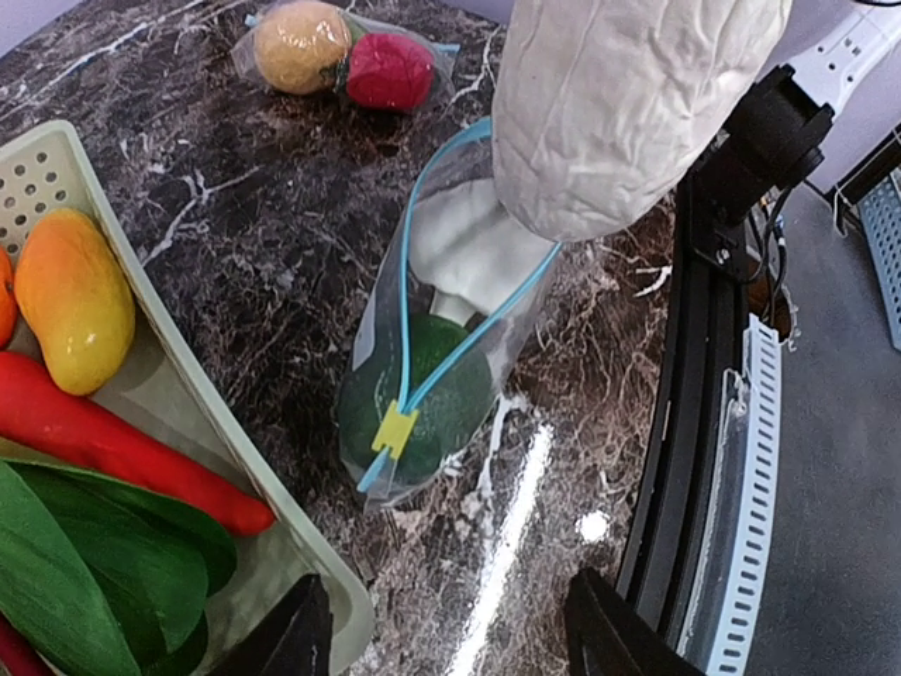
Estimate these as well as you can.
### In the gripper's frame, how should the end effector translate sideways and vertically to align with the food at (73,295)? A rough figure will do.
In the gripper's own frame, pointing the fingers straight at the food at (73,295) calls for a shift of 17 cm left and 3 cm up.

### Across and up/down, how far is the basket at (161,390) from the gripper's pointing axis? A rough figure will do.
The alignment correction needed for the basket at (161,390) in the end effector's frame is 15 cm left and 3 cm down.

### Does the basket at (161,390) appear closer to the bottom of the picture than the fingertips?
No.

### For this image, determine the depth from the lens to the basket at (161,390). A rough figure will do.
The camera is 23 cm from the basket at (161,390).

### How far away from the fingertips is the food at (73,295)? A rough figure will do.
It measures 21 cm.

